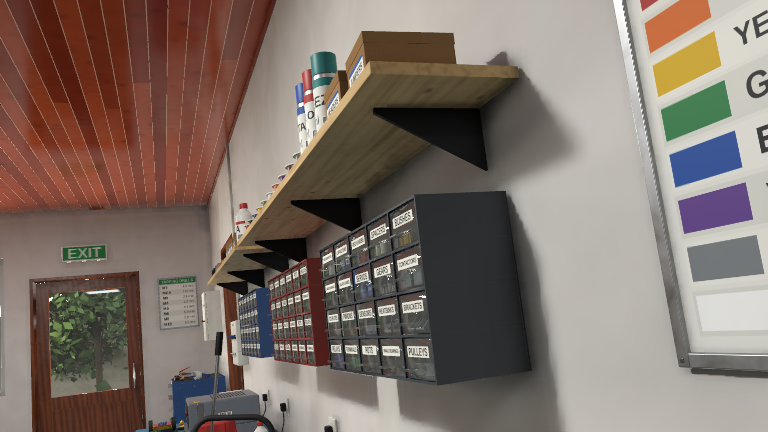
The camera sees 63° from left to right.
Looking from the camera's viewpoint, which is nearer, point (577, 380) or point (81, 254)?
point (577, 380)

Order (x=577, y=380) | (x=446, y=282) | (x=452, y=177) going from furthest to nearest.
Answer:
(x=452, y=177) → (x=446, y=282) → (x=577, y=380)

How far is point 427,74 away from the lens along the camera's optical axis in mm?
906

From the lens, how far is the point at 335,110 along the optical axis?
1.053 meters

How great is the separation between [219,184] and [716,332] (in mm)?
5242

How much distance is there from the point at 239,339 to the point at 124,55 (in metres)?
1.999

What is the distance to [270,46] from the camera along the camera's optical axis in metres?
2.910

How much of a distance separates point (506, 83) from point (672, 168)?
354 mm

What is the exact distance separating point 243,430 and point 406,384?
66.38 inches

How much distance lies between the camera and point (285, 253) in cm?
236.7

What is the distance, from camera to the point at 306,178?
4.759ft

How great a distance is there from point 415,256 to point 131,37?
8.191 feet

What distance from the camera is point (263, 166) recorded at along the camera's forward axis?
3.266 meters

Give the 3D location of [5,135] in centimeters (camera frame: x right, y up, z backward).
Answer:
(-243.3, 51.7, -404.5)

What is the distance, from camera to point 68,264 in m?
6.295

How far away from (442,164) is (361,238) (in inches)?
8.48

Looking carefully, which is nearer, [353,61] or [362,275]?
[353,61]

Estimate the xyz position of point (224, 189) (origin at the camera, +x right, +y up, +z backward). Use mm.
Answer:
(-1310, 218, -5168)

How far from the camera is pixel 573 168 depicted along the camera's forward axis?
2.792 feet

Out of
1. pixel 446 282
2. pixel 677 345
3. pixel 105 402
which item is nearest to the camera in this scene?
pixel 677 345

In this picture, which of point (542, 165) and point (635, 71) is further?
point (542, 165)

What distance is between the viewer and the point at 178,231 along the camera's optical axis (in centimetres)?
669.9

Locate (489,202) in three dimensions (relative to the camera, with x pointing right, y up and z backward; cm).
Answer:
(16.7, 2.1, -99.8)
